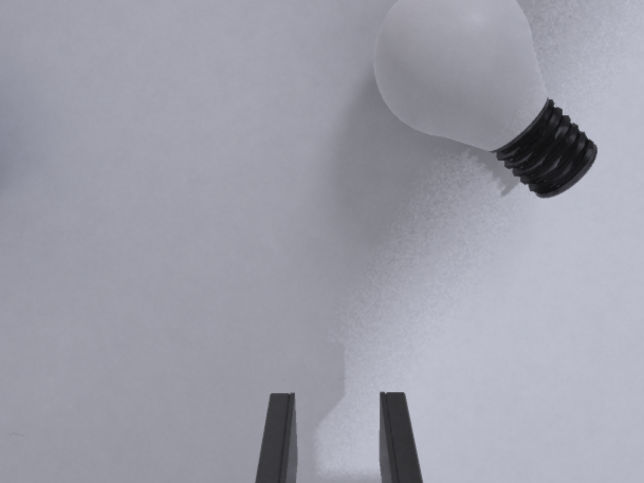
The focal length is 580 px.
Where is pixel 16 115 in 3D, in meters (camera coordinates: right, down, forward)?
(-0.077, -0.032, 0.146)

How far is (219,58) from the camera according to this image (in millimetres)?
140

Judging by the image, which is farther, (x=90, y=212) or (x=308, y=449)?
(x=308, y=449)

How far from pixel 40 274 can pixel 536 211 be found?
5.30 inches

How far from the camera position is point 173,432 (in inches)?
6.94

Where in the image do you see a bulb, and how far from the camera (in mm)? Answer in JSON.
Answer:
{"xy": [478, 82], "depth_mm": 110}

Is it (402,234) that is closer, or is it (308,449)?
(402,234)

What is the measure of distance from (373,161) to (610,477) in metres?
0.123

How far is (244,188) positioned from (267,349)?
0.047 meters

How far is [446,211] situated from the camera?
15.2cm

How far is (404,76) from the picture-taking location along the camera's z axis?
11.4cm

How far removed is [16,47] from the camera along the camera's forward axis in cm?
14.0

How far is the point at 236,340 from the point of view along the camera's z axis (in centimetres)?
16.5

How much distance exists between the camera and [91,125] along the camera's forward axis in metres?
0.146

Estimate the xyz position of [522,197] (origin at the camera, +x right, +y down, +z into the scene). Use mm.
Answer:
(52, -11, 150)

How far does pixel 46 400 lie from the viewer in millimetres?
173

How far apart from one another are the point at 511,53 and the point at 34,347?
14.8cm

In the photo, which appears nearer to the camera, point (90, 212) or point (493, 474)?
point (90, 212)
